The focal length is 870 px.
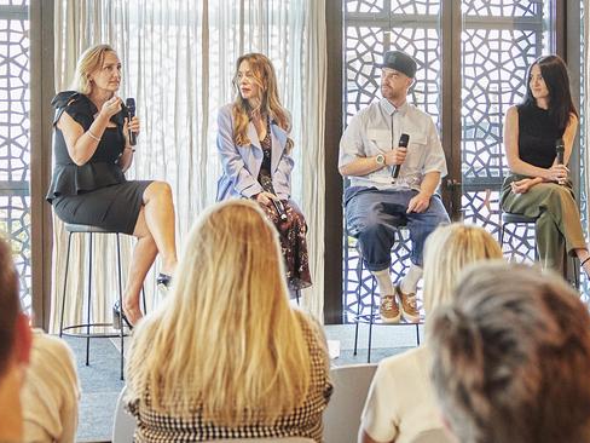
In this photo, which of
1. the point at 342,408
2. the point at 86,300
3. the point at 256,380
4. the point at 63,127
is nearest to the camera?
the point at 256,380

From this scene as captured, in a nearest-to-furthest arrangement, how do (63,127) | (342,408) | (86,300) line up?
(342,408)
(63,127)
(86,300)

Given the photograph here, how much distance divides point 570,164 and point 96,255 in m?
2.89

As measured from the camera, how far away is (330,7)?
5011 mm

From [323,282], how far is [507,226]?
123cm

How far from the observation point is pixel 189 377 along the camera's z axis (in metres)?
1.68

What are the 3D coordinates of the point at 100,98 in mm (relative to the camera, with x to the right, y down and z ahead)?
(-860, -544, 3859)

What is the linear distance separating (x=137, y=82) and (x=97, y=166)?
107cm

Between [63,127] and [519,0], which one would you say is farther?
[519,0]

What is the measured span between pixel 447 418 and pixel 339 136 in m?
4.14

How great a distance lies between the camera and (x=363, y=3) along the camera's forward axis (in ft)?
16.7

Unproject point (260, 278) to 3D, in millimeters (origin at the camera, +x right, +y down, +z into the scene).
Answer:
(-69, 116, 1751)

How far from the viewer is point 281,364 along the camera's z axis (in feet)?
5.51

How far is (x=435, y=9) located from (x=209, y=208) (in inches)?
146

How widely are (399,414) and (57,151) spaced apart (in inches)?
96.8

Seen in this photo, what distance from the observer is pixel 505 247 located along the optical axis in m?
5.26

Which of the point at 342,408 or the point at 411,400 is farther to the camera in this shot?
the point at 342,408

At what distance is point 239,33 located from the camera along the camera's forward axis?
482 centimetres

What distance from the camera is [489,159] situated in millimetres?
5237

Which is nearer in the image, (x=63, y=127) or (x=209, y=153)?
(x=63, y=127)

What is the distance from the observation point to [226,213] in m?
1.81

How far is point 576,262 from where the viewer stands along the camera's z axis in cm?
508

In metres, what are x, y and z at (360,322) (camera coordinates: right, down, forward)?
(0.38, 0.58, 5.01)
